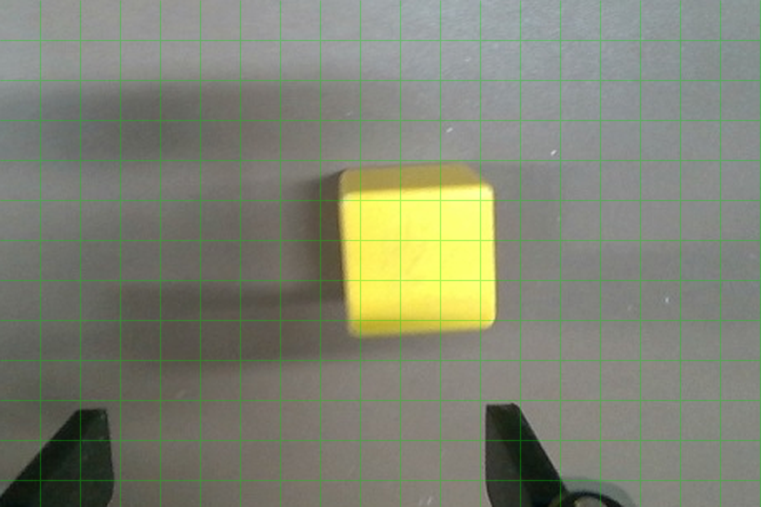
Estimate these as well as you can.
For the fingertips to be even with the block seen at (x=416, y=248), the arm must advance 2 inches.
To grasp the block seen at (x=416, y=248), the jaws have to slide right.
